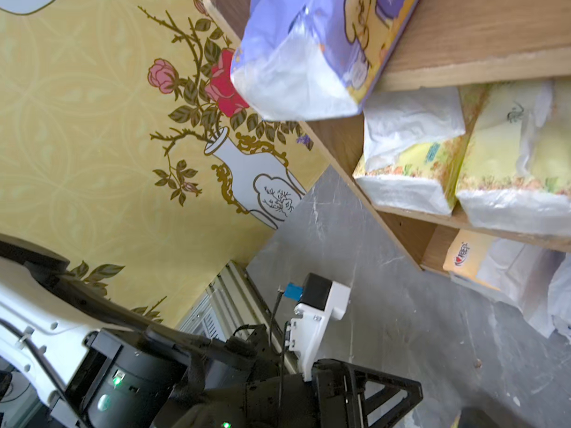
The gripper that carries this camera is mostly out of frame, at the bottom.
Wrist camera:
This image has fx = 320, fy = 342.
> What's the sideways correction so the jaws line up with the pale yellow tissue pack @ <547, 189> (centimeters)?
right: 13.6 cm
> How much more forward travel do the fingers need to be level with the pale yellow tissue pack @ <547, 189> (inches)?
roughly 5.2 in
